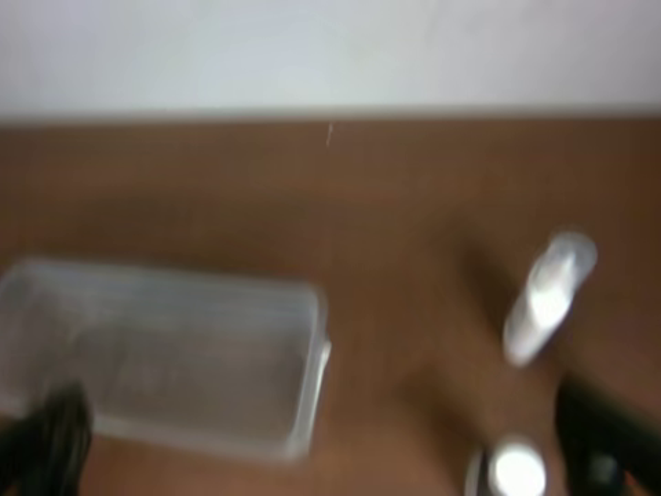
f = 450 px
Could the gripper sweep through the whole left half of the photo and hit the container at (193,350)? -> yes
In the camera's view, which way, left or right, should the white bottle at (563,266) be pushed to move it away from the gripper? -> right
